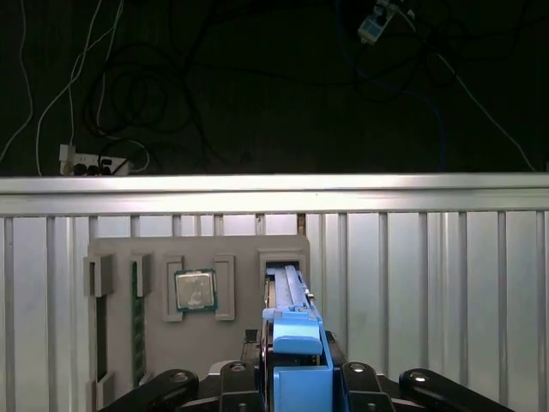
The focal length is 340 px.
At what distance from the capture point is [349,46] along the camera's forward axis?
1154 millimetres

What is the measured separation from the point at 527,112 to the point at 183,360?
1393 mm

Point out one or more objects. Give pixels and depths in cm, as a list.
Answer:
- ribbed aluminium table (429, 283): 33.0 cm
- grey fixture block (154, 339): 31.4 cm
- power strip (91, 163): 112.1 cm
- processor chip (195, 288): 30.3 cm
- memory stick (137, 317): 29.9 cm

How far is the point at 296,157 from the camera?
3.781 feet

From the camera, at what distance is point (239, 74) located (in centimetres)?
114.6

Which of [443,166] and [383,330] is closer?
[383,330]

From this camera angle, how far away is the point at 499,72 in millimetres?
1172

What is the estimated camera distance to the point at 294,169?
115.2 centimetres

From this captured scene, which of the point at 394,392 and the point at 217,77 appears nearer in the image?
the point at 394,392

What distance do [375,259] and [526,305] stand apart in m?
0.159

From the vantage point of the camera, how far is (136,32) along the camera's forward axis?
45.05 inches

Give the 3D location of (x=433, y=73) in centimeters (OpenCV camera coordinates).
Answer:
(55.1, -47.4, 116.4)

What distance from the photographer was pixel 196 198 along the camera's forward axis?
12.77 inches

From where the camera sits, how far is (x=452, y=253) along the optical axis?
33.0 cm

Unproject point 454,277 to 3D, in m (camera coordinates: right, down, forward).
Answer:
(0.176, 0.066, 0.330)

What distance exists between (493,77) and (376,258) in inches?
46.86

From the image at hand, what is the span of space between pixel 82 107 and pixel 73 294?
1.036 metres
